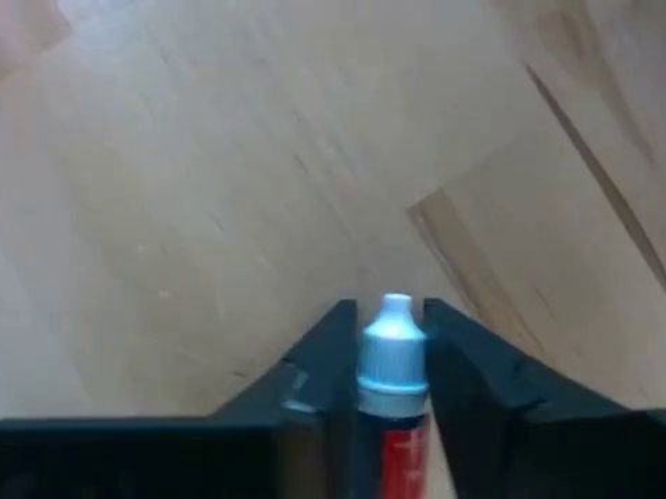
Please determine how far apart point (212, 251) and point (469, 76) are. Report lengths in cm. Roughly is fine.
7 centimeters.
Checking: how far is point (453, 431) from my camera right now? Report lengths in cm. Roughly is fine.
8 centimeters.
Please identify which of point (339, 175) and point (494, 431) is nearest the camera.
Point (494, 431).
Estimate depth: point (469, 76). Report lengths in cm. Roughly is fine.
10 centimeters.
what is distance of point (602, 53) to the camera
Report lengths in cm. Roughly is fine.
10 centimeters.
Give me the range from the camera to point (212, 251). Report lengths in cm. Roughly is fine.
11 centimeters.
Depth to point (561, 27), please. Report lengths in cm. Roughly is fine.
10 centimeters.
